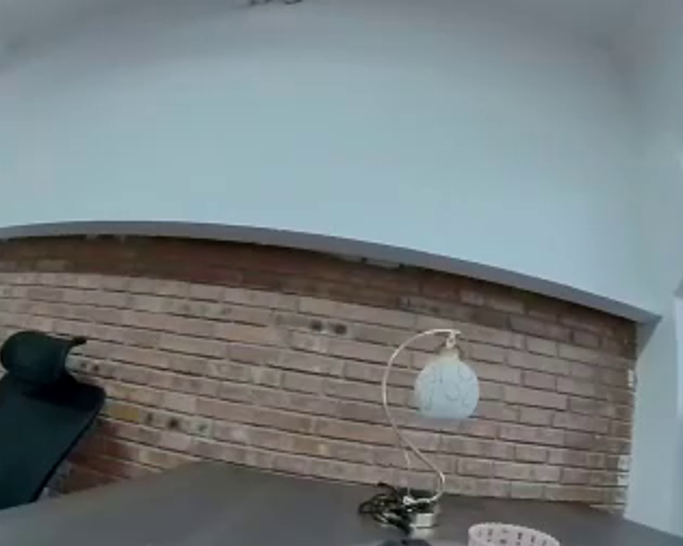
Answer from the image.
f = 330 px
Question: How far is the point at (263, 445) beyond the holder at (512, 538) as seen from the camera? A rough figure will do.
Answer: 25 in

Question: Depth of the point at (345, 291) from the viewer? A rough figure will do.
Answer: 41 in

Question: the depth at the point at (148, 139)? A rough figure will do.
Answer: 47 in

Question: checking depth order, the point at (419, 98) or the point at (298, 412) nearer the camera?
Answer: the point at (298, 412)

